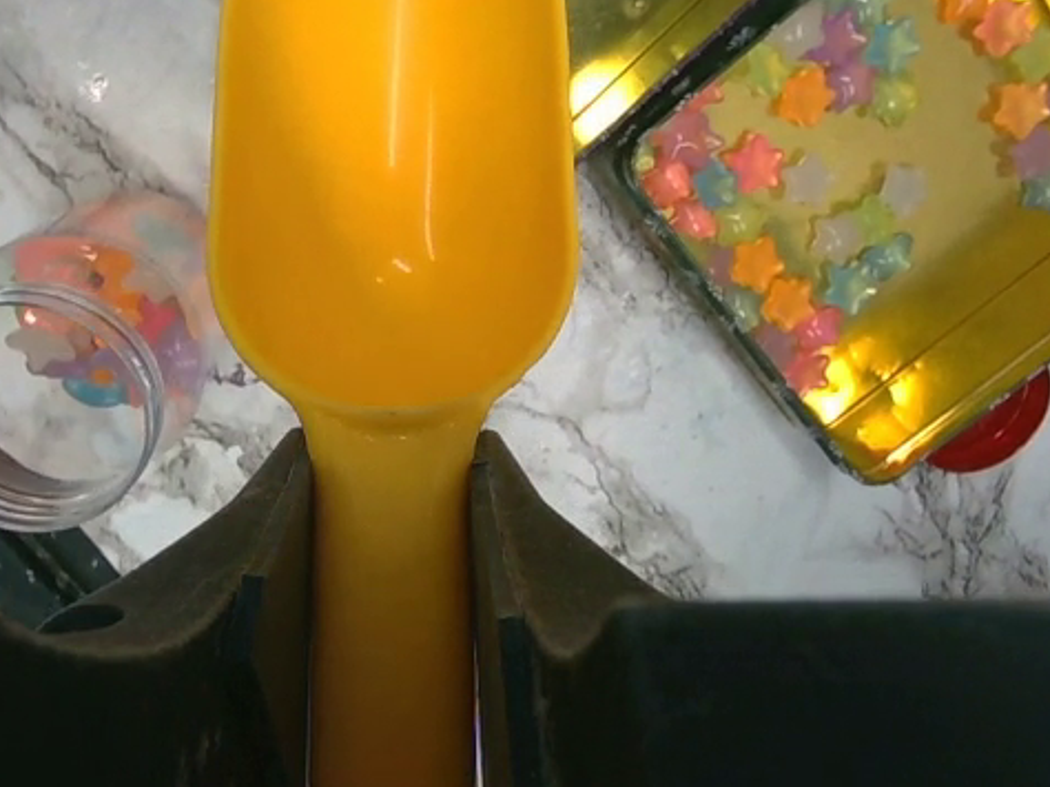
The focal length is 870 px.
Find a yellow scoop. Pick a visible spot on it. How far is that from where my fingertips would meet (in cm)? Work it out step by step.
Where the fingertips would meet: pixel (404, 446), depth ~ 14.9 cm
Yellow scoop: pixel (395, 187), depth ~ 11.7 cm
Ahead = object depth - fingertip depth = 11.7 - 14.9 = -3.2 cm
Right of the fingertips ~ 0.0 cm
Down from the fingertips ~ -3.9 cm
Distance = sqrt(ahead**2 + right**2 + down**2) = sqrt((-3.2)**2 + 0.0**2 + (-3.9)**2) = 5.0 cm
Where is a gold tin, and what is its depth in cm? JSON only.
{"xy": [1015, 202], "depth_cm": 34.6}
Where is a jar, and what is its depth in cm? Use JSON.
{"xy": [60, 369], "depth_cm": 21.2}
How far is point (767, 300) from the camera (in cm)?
34.5
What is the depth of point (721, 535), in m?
0.39
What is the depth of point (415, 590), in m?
0.12
